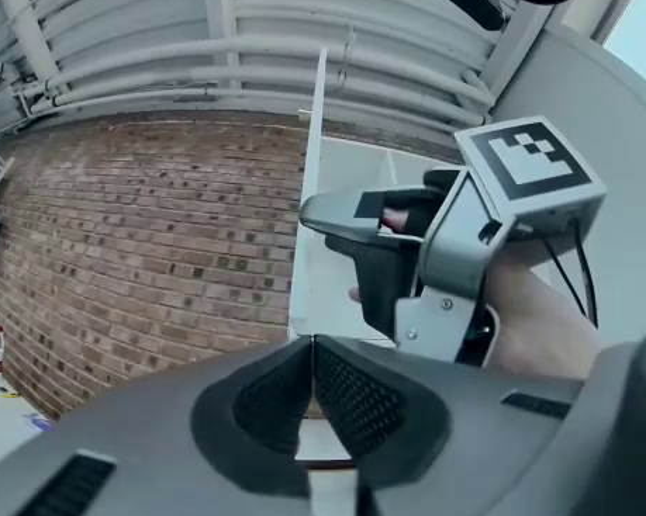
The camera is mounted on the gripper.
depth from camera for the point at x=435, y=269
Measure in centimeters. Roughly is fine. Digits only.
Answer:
9
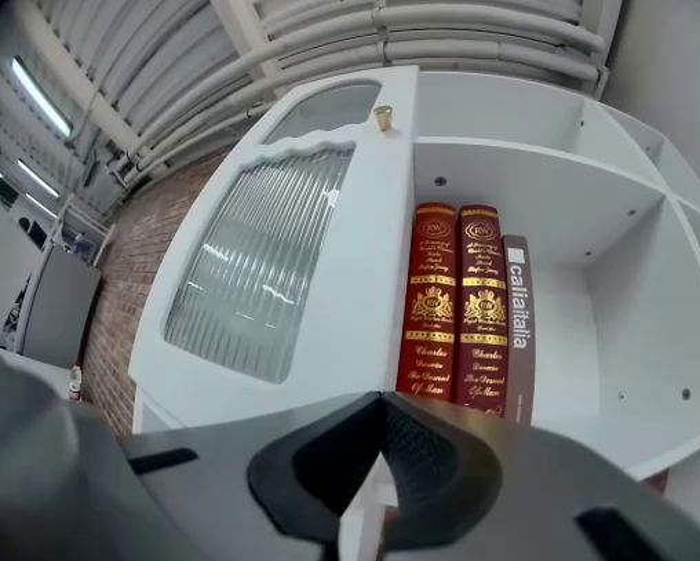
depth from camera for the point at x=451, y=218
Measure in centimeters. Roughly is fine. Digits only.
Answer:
23
